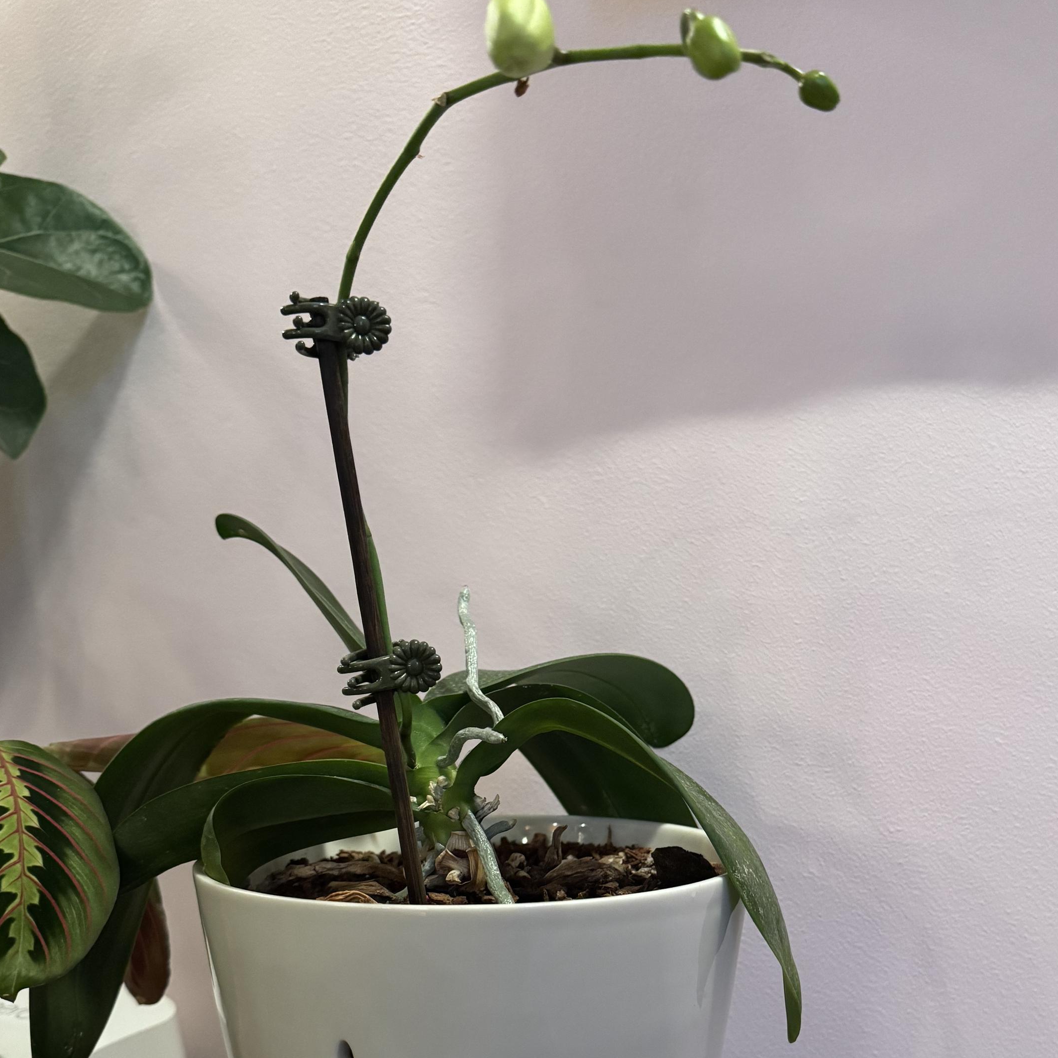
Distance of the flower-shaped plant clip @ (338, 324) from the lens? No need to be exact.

344 mm

